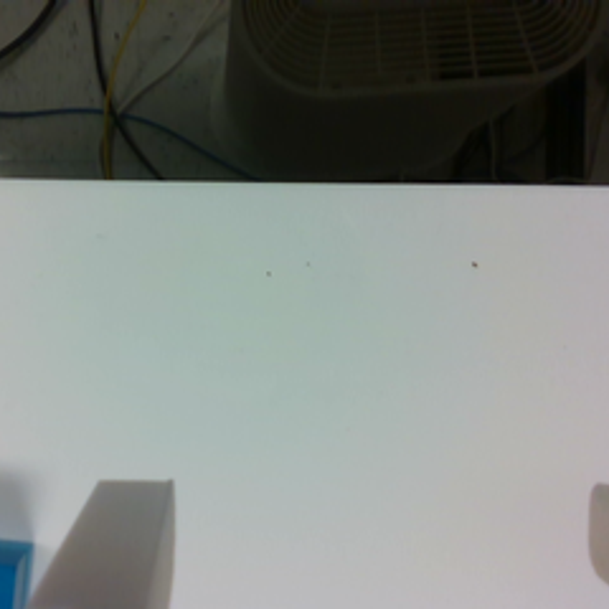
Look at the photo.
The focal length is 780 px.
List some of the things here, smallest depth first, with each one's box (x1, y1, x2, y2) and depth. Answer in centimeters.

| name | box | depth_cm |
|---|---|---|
| black cable | [89, 0, 165, 180] | 129.7 |
| black cable | [452, 127, 485, 183] | 132.9 |

